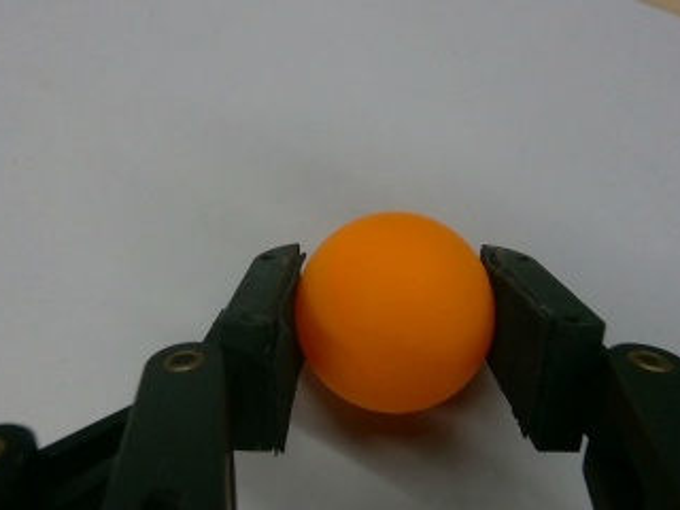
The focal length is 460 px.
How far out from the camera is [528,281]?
81mm

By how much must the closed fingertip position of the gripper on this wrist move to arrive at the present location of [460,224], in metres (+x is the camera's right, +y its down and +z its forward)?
(0.021, -0.015, 0.014)

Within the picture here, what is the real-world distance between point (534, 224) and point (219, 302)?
8.6 centimetres

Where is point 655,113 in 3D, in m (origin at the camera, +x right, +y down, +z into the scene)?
(0.103, -0.046, 0.146)

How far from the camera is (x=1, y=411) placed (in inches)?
4.00

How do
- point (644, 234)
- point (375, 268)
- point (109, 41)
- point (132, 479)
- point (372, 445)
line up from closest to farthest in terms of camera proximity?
point (132, 479), point (375, 268), point (372, 445), point (644, 234), point (109, 41)

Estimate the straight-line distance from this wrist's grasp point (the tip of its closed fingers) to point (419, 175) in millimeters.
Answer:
38

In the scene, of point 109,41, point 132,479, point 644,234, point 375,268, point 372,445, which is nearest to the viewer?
point 132,479

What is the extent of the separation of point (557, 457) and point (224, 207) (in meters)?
0.101

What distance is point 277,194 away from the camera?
0.128 metres

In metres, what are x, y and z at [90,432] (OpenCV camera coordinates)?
(-0.034, 0.024, 0.064)

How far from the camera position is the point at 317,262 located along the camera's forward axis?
0.265 feet

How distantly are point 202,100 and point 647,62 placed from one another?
0.151 meters

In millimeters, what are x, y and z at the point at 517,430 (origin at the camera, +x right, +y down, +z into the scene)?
(39, 39, 101)

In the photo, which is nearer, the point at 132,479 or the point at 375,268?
the point at 132,479

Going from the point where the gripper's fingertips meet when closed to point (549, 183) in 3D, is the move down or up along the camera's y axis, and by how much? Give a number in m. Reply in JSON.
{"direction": "up", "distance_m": 0.027}

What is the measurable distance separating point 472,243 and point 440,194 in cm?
1.7

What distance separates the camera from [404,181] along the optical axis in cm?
13.2

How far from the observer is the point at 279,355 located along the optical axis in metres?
0.072

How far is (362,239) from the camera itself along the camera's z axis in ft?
0.254

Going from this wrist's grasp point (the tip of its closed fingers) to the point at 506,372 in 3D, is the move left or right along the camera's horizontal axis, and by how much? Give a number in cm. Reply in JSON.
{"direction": "right", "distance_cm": 1.8}

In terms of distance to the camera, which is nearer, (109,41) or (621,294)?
(621,294)

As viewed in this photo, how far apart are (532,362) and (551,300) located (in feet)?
0.034

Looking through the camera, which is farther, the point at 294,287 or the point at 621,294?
the point at 621,294

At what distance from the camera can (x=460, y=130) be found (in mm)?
141

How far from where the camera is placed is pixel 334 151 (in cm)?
13.5

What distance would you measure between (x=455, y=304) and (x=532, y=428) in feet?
0.077
